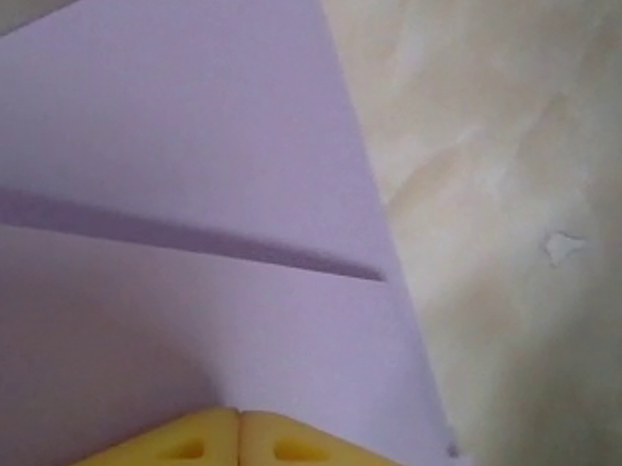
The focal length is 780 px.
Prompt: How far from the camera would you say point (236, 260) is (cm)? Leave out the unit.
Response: 10.0

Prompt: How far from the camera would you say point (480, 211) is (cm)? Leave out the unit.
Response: 14.3

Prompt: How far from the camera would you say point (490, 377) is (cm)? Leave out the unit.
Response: 15.3

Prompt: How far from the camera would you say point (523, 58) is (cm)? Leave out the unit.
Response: 14.5

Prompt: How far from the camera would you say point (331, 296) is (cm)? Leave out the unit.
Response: 11.4

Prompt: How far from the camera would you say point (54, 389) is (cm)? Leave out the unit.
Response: 8.4

